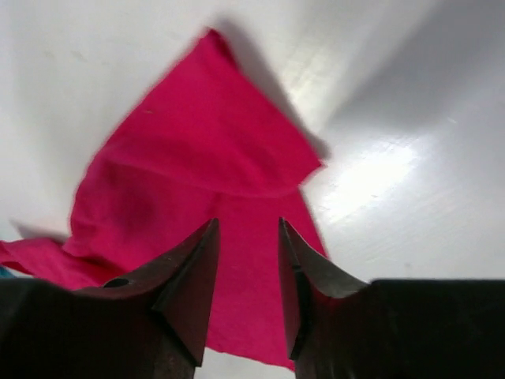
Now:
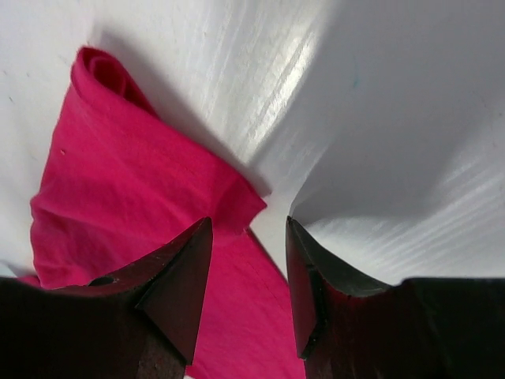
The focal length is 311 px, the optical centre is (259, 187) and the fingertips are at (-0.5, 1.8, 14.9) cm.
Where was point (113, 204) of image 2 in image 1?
[186, 158]
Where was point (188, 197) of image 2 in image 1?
[263, 154]
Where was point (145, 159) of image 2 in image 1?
[239, 120]
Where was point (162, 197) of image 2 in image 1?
[239, 152]
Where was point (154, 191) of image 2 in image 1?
[234, 147]
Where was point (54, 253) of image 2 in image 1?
[93, 208]
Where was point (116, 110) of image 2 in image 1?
[229, 79]
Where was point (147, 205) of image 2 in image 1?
[220, 161]
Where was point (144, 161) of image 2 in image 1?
[237, 122]
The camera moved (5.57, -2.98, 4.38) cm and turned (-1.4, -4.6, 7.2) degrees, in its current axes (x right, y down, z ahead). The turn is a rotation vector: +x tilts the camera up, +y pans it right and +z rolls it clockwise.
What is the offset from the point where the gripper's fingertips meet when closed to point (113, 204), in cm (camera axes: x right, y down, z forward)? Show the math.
Same point in image 1: (186, 158)
Lens distortion: small
Corrected for the turn = (186, 158) rotated by (1.4, 4.6, -7.2) degrees = (208, 159)
Shift in x = 208 − 113 = 95 px
Pixels from centre = 208 − 259 = -51 px
Depth = (focal length × move right − pixels from centre × move ahead) / shift = (311 × 5.57 − (-51) × 4.38) / 95 = (1732.27 − (-223.38)) / 95 = 1955.65 / 95 = 20.6 cm
Right of the camera = (x − centre x) × depth / focal length = (113 − 259) × 20.6 / 311 = -9.7 cm
Down from the camera = (y − centre y) × depth / focal length = (204 − 187) × 20.6 / 311 = 1.1 cm
Offset = (right, down, depth) − fingertips = (-9.7, 1.1, 20.6) − (-0.5, 1.8, 14.9) = (-9.2, -0.7, 5.7) cm
Is that point where the fingertips would close? no
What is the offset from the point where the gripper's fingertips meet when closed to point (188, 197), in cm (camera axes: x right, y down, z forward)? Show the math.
Same point in image 1: (263, 154)
Lens distortion: small
Corrected for the turn = (263, 154) rotated by (1.4, 4.6, -7.2) degrees = (283, 144)
Shift in x = 283 − 188 = 95 px
Pixels from centre = 283 − 259 = 24 px
Depth = (focal length × move right − pixels from centre × move ahead) / shift = (311 × 5.57 − 24 × 4.38) / 95 = (1732.27 − 105.12) / 95 = 1627.15 / 95 = 17.1 cm
Right of the camera = (x − centre x) × depth / focal length = (188 − 259) × 17.1 / 311 = -3.9 cm
Down from the camera = (y − centre y) × depth / focal length = (197 − 187) × 17.1 / 311 = 0.5 cm
Offset = (right, down, depth) − fingertips = (-3.9, 0.5, 17.1) − (-0.5, 1.8, 14.9) = (-3.4, -1.3, 2.2) cm
Is that point where the fingertips would close? no
